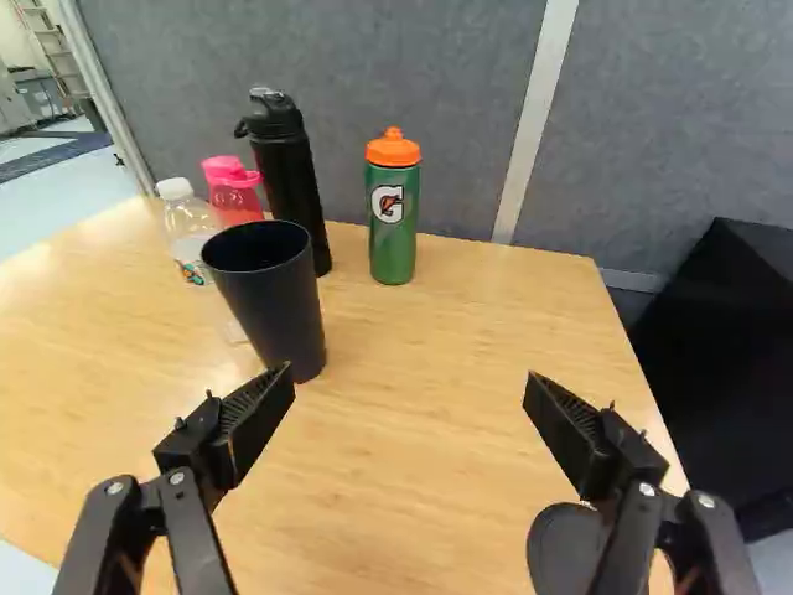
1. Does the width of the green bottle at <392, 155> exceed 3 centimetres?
Yep
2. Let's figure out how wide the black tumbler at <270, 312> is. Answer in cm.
roughly 7.8 centimetres
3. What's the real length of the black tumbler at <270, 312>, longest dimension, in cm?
Probably 17.0 centimetres.
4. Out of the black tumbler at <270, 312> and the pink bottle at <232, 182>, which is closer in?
That's the black tumbler.
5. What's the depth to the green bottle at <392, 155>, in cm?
36.1 centimetres or so.
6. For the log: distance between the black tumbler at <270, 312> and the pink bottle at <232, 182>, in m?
They're about 0.256 metres apart.
